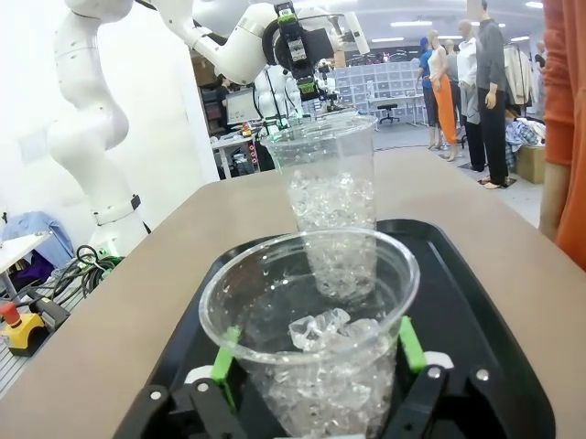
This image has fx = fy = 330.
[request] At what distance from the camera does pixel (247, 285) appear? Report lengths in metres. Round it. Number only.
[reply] 0.15
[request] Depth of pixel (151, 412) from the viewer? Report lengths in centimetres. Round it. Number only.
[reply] 8
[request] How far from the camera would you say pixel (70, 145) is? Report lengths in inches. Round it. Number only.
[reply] 22
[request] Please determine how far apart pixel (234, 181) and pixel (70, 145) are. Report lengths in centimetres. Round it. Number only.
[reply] 40
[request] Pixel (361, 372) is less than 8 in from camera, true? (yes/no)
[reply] yes
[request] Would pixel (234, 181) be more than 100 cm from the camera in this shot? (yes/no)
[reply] no
